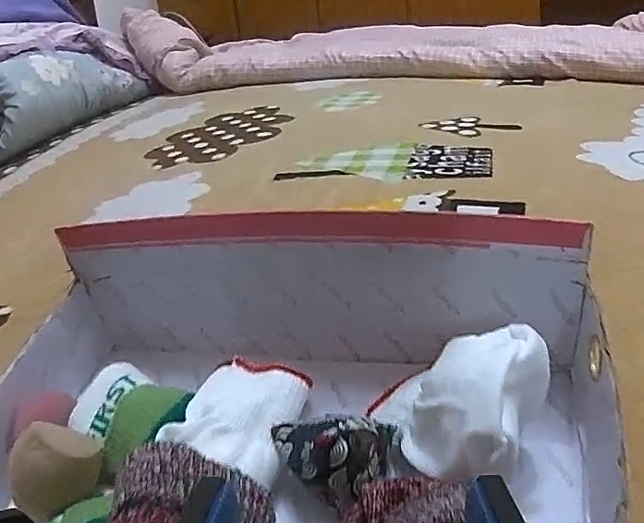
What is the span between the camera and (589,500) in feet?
0.625

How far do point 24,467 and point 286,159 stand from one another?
523 mm

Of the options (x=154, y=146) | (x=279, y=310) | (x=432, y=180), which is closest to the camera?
(x=279, y=310)

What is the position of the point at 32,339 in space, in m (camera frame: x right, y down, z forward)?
(-0.157, 0.037, 0.278)

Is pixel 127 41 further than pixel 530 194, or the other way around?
pixel 127 41

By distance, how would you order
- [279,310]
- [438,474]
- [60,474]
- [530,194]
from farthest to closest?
[530,194] → [279,310] → [60,474] → [438,474]

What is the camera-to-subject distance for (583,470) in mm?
206

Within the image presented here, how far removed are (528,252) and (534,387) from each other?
5.8 centimetres

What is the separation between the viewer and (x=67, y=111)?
1.105 meters

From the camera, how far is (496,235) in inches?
8.75

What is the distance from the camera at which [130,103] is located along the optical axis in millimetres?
1288

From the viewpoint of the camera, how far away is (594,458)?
19.4 centimetres

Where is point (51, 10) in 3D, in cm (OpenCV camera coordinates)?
(-70.0, -67.1, 125.9)

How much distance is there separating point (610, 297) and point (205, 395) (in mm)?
254

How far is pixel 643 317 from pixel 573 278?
0.125 meters

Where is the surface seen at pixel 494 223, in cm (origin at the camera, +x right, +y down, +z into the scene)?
(6.8, -1.6, 21.9)

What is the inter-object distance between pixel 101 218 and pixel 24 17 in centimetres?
93.2

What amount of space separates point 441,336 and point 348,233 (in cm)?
7.0

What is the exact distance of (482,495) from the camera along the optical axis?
0.338ft

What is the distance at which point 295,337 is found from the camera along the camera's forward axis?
0.296m

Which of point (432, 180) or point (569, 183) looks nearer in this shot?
point (569, 183)

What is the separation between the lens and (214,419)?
22.6cm

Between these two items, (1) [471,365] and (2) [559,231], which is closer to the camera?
(1) [471,365]
